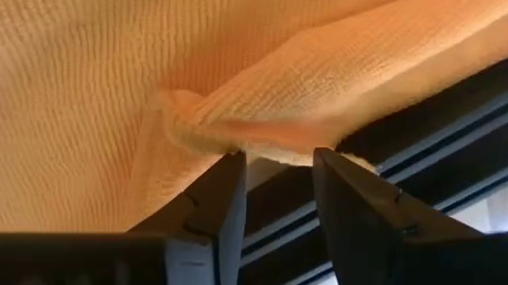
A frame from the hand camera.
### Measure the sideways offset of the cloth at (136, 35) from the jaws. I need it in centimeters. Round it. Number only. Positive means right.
-4

